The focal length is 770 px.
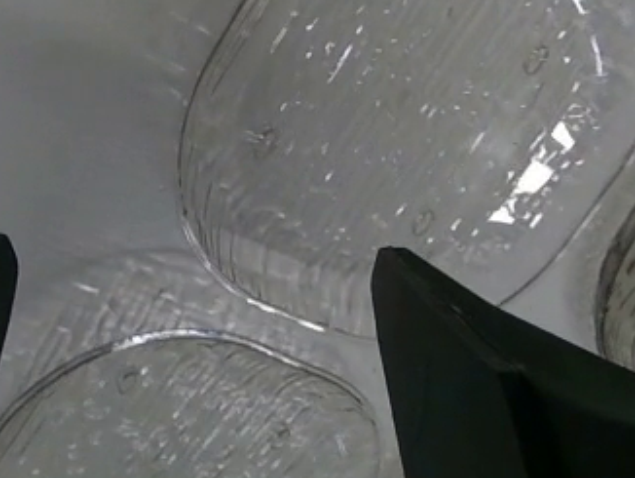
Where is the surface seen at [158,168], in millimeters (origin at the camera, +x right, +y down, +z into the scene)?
(-45, -20, 214)

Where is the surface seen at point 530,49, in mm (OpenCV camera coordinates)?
(66, -59, 243)

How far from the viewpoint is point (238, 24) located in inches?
8.00

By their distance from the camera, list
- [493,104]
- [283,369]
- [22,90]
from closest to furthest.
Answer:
[22,90]
[493,104]
[283,369]

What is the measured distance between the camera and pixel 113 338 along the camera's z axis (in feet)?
0.775

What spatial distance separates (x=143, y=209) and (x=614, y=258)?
0.182 meters

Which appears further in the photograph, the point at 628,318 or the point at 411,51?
the point at 628,318

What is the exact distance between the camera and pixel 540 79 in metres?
0.250

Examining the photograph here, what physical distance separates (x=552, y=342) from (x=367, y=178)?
0.147 m

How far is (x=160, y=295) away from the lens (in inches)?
9.26

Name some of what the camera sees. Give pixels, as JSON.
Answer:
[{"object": "clear plate", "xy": [162, 477]}]

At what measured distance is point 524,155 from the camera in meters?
0.263

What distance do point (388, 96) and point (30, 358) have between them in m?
0.135

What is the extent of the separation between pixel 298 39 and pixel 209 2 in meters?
0.028

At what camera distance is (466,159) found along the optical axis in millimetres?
254

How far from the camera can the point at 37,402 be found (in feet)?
0.778

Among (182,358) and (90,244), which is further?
(182,358)

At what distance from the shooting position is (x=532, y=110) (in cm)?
25.5
